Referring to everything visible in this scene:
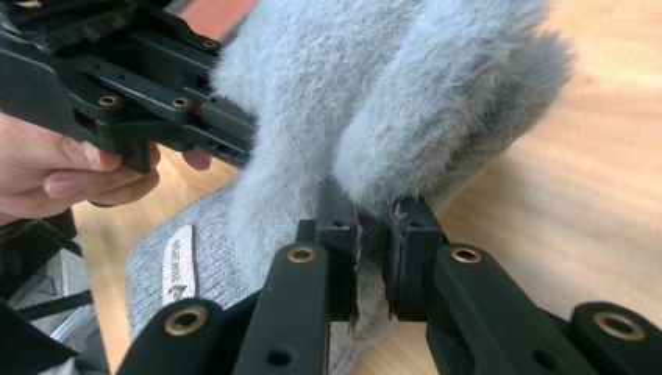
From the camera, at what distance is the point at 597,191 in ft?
0.548

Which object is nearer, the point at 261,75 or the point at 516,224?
the point at 261,75

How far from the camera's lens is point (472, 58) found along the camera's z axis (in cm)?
7.4

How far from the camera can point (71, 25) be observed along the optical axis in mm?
128

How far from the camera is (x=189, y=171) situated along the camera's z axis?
33.9cm

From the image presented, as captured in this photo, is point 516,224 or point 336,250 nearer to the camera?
point 336,250

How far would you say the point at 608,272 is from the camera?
0.485ft

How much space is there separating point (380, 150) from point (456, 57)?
0.027 m

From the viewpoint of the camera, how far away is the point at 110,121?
0.398 ft

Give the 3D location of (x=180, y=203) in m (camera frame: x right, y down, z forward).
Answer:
(-0.140, 0.016, 0.316)

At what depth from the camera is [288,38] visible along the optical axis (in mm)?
114

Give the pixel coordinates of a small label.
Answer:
[178, 263]

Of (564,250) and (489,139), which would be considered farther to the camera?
(564,250)

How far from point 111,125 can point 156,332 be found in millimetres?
100

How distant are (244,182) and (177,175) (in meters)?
0.245

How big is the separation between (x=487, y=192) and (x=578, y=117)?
0.221ft

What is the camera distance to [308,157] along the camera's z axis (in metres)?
0.120

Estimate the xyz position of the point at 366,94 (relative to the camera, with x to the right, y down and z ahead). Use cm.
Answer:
(1.0, -2.6, 9.7)
